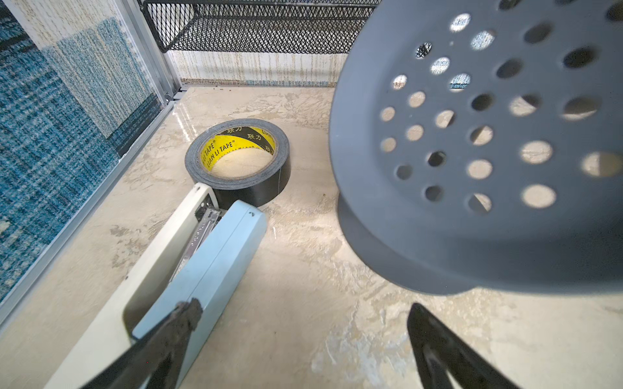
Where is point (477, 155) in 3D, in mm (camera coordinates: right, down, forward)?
(58, -10, 72)

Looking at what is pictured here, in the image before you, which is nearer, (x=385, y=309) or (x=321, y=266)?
(x=385, y=309)

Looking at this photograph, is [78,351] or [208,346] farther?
[208,346]

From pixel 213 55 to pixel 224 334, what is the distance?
1.316 feet

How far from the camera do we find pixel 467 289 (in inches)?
6.59

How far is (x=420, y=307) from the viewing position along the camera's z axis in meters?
0.090

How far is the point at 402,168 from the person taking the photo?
89mm

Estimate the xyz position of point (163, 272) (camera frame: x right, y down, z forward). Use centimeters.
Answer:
(-9.3, 5.3, 14.7)

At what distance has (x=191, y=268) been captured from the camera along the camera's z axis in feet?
0.474

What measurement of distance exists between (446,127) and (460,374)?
7.6cm

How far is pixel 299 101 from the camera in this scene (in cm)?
34.9

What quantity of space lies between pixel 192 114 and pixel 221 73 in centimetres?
11.4

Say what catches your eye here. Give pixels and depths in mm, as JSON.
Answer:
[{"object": "black tape roll", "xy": [238, 158], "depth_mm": 265}, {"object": "grey skimmer", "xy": [489, 144], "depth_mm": 70}, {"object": "pale stapler", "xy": [202, 255], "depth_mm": 151}]

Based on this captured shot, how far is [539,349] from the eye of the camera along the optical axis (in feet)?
0.474

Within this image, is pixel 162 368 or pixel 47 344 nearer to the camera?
pixel 162 368

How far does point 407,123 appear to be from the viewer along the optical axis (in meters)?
0.087

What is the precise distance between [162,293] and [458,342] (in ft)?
0.494

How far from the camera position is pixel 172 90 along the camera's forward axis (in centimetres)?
40.9
